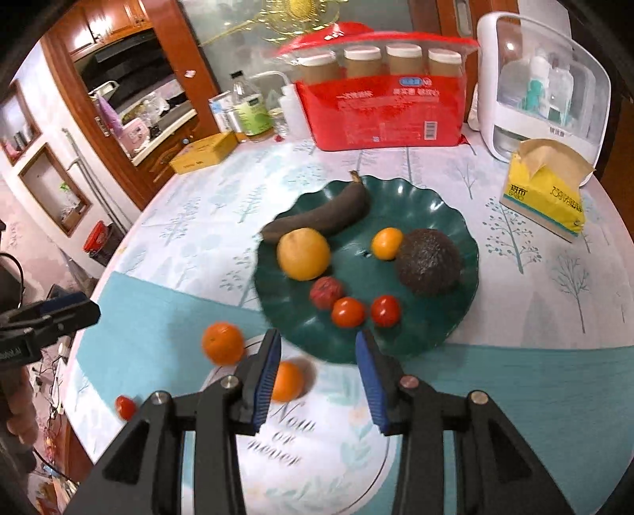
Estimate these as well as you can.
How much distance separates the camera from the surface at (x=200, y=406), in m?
0.061 metres
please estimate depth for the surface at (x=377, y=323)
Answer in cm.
20.4 centimetres
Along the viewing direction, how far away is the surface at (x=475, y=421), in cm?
5.2 centimetres
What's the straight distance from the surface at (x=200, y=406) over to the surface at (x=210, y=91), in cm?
75.2 centimetres
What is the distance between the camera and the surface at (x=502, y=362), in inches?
6.4 inches
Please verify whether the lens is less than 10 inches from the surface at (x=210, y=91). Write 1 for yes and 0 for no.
0
